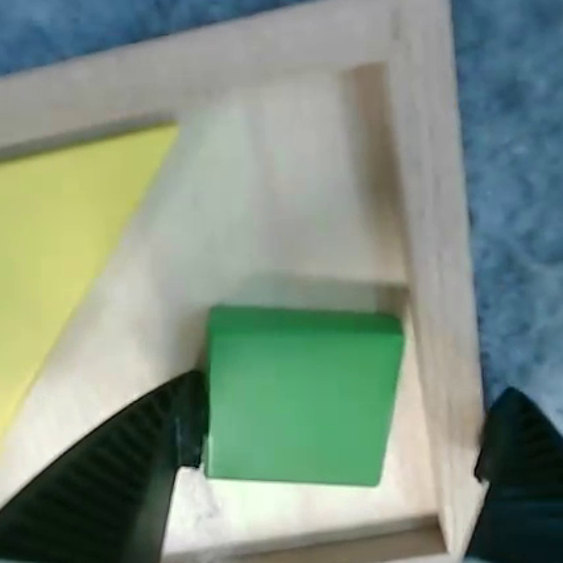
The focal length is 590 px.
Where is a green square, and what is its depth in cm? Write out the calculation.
Pixel: (299, 394)
Edge pixels: (208, 392), (394, 400)
Size in pixels = sqrt((394 - 208)^2 + (400 - 392)^2) = 186 px
Real size: about 3.5 cm
Depth = focal length * real size / size in pixels = 590 * 3.5 / 186 = 11.1 cm
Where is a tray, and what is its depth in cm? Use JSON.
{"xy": [423, 158], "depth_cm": 9.0}
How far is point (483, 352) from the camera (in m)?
0.113
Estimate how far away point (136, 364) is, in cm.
11.2
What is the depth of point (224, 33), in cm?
8.6
